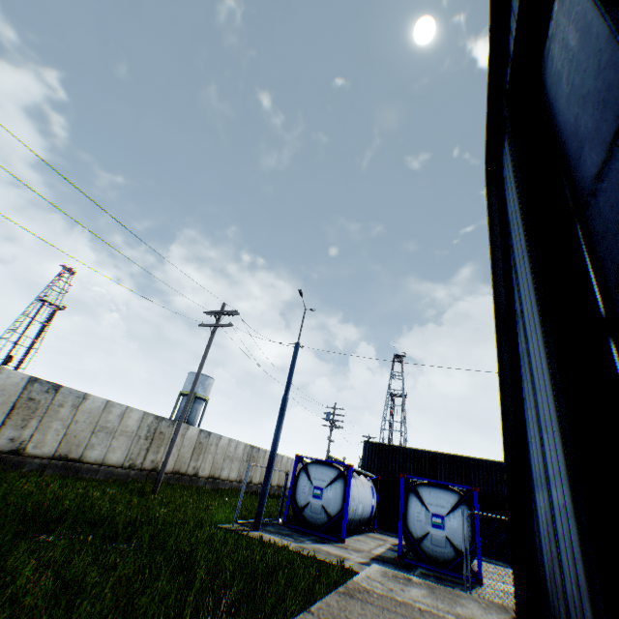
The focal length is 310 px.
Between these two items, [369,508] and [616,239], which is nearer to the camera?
[616,239]

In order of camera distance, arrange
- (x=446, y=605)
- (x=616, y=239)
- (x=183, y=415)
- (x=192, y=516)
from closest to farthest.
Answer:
(x=616, y=239) → (x=446, y=605) → (x=192, y=516) → (x=183, y=415)

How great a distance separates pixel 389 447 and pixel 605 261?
87.2 feet

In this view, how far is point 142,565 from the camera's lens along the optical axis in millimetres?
5461

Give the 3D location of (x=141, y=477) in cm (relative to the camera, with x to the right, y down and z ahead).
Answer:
(-944, 944, 1741)

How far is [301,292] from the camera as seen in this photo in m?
15.8

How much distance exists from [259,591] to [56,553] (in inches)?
139

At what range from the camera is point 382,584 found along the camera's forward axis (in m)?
6.37

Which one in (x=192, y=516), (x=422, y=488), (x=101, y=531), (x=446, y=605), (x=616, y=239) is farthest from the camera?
(x=422, y=488)

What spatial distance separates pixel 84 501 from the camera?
1014cm

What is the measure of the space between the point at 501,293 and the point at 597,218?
4126 mm

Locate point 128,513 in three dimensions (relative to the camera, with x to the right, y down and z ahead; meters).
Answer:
(-5.62, 6.31, 9.59)

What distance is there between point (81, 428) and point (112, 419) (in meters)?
1.49

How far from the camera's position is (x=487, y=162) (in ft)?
29.6

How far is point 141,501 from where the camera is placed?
11.2 meters

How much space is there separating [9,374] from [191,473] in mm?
12656

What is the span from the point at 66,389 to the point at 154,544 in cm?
1040

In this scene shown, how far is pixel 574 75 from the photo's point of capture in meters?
5.10

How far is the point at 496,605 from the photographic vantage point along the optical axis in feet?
21.7

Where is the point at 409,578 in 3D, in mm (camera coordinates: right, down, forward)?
(2360, 6351, 7297)

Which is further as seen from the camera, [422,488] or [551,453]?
[422,488]

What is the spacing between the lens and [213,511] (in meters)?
12.9

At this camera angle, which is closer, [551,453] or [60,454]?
[551,453]
